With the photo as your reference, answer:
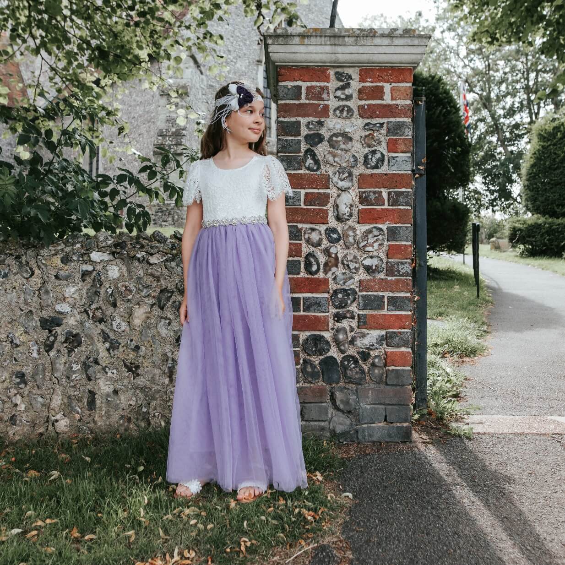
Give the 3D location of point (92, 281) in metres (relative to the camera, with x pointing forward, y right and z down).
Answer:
(3.14, -1.14, -0.01)

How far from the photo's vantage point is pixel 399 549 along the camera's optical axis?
6.61ft

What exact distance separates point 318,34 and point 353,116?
1.52 ft

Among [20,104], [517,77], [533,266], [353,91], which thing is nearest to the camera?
[353,91]

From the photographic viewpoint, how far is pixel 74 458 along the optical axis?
2.81 meters

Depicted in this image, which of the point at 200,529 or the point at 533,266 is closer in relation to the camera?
the point at 200,529

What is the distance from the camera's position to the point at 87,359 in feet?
10.2

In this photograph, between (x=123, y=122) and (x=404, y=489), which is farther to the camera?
(x=123, y=122)

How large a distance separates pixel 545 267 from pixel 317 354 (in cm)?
1458

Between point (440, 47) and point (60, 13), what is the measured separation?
27144 millimetres

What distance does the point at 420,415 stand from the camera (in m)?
3.38

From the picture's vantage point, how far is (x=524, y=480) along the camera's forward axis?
2574mm

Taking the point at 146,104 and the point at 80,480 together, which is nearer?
the point at 80,480

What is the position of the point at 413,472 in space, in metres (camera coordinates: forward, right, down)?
(2.66, 0.67, 0.97)

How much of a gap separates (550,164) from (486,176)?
42.2ft

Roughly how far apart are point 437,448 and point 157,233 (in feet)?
6.87

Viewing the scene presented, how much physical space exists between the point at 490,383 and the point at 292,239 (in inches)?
101

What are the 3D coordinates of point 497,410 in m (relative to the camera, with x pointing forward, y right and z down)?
(3.81, 1.57, 0.93)

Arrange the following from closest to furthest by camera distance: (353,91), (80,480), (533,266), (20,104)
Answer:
(80,480) → (353,91) → (20,104) → (533,266)

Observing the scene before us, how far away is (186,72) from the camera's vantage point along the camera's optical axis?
16.1 meters

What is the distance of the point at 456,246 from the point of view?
1084 centimetres

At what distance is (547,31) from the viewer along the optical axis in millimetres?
6133

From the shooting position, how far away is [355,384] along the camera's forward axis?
3037mm
